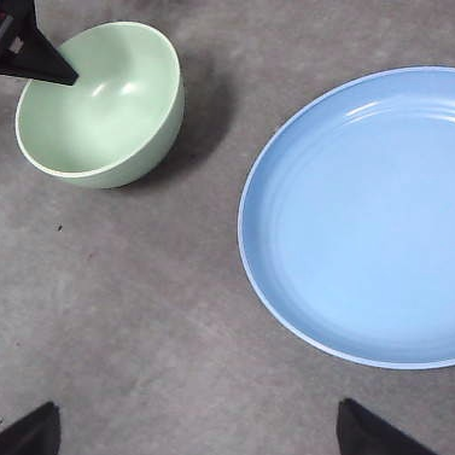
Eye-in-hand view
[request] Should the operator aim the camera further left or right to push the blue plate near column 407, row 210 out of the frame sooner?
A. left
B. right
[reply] A. left
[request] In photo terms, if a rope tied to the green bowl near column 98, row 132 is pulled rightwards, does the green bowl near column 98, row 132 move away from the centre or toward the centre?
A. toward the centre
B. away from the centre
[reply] A. toward the centre
